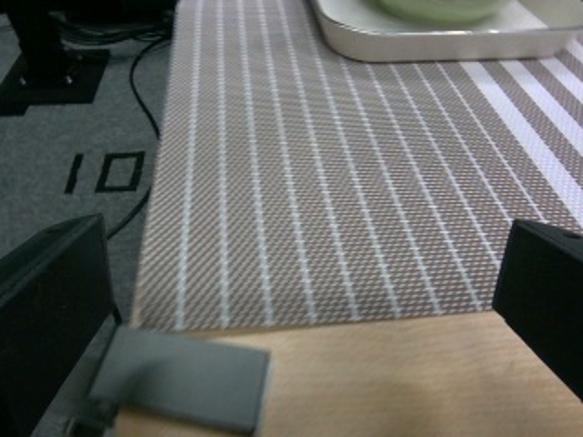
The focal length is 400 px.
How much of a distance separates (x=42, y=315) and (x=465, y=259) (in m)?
0.122

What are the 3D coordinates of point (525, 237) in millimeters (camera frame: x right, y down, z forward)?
(49, 4, 86)

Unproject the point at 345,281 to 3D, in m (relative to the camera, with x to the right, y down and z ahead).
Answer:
(0.017, 0.020, 0.127)

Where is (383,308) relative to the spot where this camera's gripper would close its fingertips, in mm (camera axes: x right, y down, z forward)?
(25, 20, 7)

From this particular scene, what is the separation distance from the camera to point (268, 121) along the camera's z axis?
17.6 centimetres

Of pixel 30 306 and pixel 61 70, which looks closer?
pixel 30 306

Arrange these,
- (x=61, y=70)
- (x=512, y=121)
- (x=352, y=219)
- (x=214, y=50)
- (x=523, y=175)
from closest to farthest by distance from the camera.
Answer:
(x=352, y=219)
(x=523, y=175)
(x=512, y=121)
(x=214, y=50)
(x=61, y=70)

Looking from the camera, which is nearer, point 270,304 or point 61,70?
point 270,304

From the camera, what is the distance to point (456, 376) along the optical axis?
0.347 ft

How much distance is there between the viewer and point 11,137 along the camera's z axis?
1052 mm

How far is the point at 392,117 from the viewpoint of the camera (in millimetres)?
183

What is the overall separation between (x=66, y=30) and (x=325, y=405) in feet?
5.356

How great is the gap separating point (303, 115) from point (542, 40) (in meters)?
0.135

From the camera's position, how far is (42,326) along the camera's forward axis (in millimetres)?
62

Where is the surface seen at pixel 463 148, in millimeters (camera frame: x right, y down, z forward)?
(72, -30, 172)

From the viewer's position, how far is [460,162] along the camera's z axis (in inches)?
6.52

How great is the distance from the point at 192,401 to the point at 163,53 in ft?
4.880

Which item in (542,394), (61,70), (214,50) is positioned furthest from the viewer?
(61,70)

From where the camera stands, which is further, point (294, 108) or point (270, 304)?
point (294, 108)

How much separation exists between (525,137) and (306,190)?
104 millimetres

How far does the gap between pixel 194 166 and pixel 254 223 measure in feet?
0.123

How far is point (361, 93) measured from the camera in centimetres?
19.4

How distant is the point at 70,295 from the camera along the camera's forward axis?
71mm

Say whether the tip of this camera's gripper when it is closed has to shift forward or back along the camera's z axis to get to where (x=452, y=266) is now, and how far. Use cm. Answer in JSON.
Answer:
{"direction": "forward", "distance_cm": 1.9}

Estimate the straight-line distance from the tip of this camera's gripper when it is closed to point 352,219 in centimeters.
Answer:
3.6

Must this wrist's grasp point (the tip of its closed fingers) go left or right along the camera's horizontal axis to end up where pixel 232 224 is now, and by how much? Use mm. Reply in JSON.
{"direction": "left", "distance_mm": 23}

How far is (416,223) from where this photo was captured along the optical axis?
0.144m
